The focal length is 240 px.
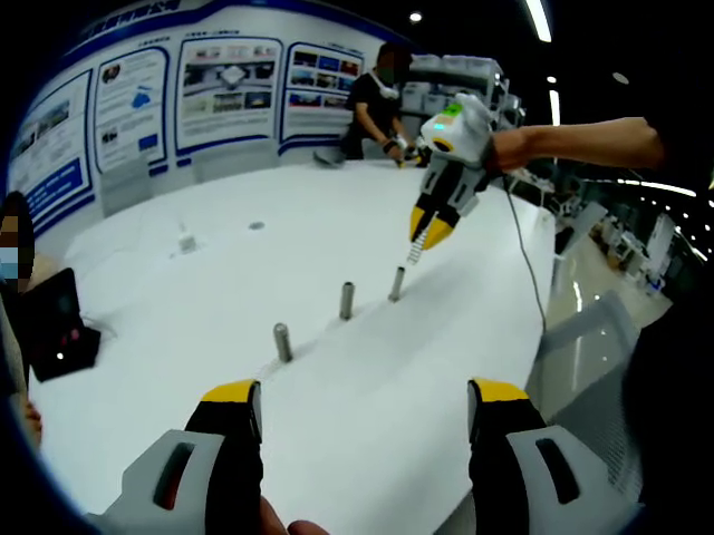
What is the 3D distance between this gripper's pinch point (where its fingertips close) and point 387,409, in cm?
13.7

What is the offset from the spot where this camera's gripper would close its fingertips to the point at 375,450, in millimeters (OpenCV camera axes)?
(11, 112, 65)

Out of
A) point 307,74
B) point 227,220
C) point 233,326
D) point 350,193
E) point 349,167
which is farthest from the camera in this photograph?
point 307,74

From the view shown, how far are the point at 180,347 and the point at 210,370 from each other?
6.3 centimetres

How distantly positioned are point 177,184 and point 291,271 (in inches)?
76.63

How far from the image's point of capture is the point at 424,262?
1.513ft

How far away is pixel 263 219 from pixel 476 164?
0.486 meters

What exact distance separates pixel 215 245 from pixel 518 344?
0.588 m

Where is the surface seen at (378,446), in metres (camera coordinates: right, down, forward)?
(0.018, 0.168, 0.185)

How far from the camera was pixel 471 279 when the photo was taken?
0.435m

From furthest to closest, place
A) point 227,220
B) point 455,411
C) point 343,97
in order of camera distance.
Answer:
point 343,97 > point 227,220 > point 455,411

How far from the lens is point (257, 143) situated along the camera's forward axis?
90.7 centimetres

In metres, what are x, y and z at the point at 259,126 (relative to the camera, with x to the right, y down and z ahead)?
(-0.924, -1.339, 1.718)

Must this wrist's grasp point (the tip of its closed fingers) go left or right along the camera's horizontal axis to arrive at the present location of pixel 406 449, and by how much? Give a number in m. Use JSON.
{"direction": "right", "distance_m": 0.042}

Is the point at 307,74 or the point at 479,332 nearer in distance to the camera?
the point at 479,332

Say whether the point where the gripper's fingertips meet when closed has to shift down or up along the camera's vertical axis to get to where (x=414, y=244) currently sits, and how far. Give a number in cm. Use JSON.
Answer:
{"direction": "up", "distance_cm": 9.6}

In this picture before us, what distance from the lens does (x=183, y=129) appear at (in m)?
1.237

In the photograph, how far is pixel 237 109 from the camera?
147.3 cm

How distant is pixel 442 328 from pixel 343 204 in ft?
1.562

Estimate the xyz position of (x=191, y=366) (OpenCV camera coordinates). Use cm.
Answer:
(-20.4, 11.3, 21.6)

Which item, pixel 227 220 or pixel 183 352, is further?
pixel 227 220

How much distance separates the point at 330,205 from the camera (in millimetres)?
651

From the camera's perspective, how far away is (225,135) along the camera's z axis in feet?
5.084

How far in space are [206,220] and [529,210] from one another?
5.077ft

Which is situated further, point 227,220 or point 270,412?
point 227,220

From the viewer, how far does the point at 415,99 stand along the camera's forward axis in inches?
85.82

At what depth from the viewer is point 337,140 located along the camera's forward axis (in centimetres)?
241.9
